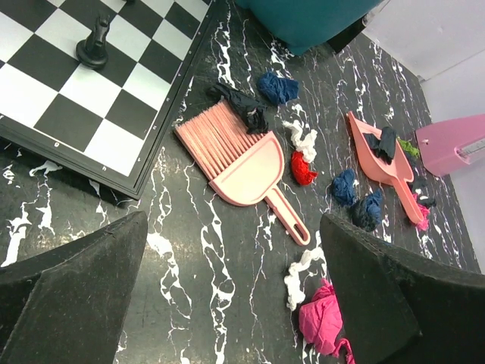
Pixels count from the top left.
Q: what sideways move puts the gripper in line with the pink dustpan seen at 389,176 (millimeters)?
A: About 252 mm right.
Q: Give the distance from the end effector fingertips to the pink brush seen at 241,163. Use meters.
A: 0.181 m, roughly.
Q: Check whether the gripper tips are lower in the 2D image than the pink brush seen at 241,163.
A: Yes.
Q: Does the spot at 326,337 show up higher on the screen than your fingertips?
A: No.
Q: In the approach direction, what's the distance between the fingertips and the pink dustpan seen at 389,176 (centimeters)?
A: About 24.0 cm, forward only.
